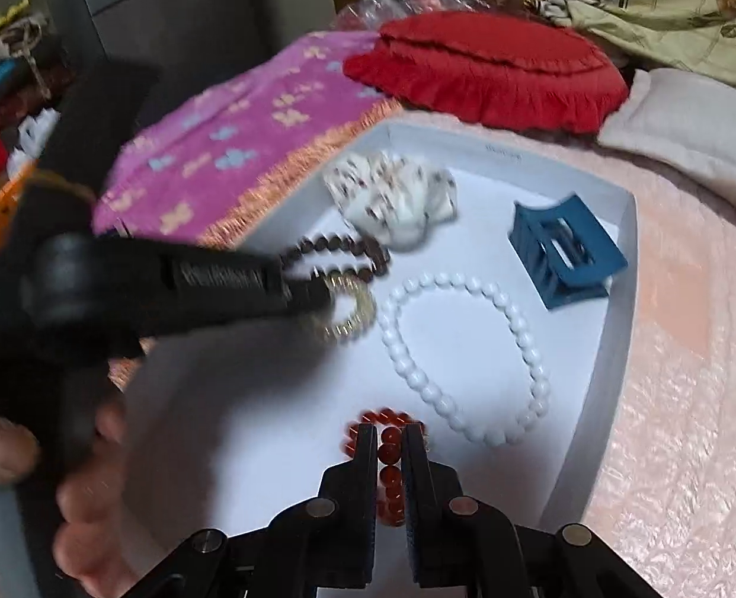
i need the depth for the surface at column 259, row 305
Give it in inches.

Depth: 5 in.

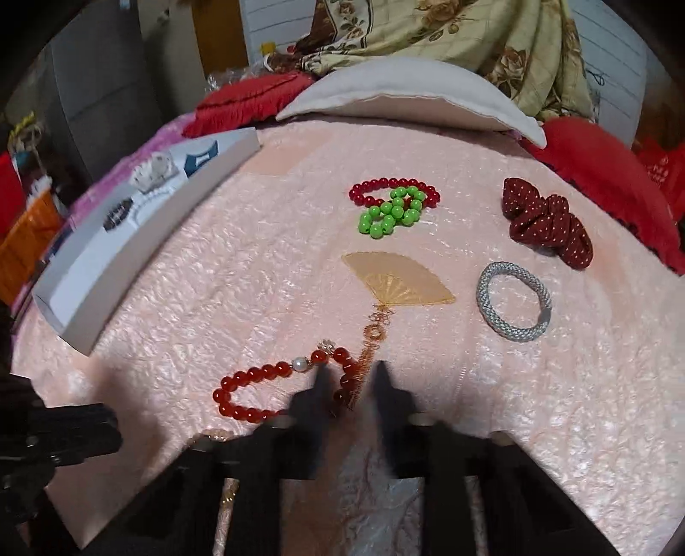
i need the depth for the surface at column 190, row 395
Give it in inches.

Depth: 5 in.

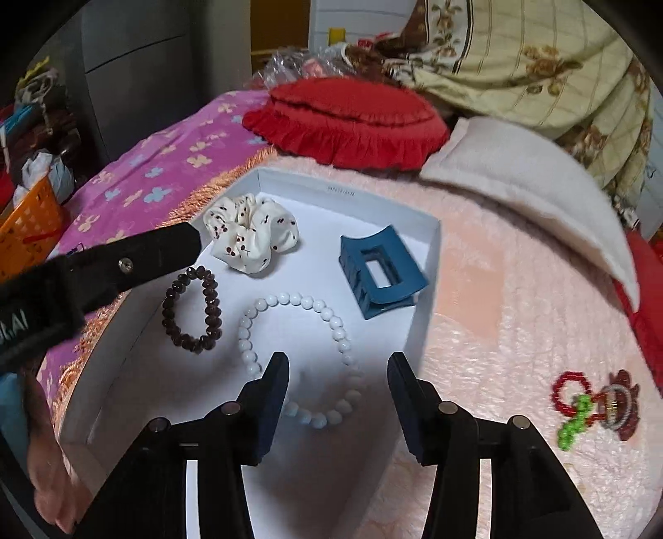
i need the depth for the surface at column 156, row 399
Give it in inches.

Depth: 6 in.

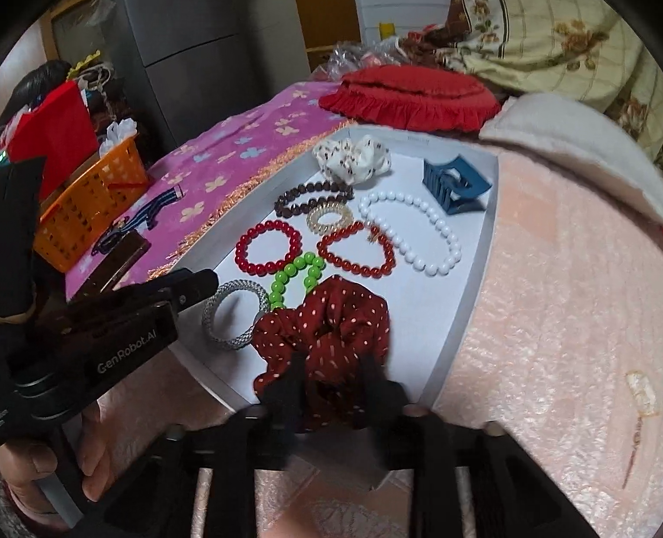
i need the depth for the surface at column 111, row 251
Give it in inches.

Depth: 11 in.

